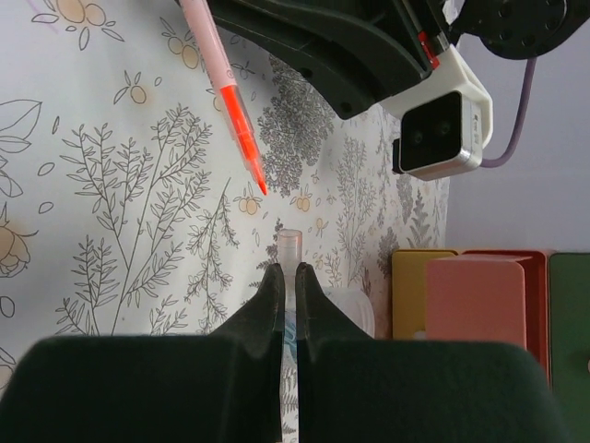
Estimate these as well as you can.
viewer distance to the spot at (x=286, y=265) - 138 millimeters.
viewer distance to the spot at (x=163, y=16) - 189 millimeters.
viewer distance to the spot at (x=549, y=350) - 317 millimeters.
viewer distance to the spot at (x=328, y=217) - 312 millimeters.
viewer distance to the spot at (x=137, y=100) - 177 millimeters.
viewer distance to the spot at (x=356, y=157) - 355 millimeters.
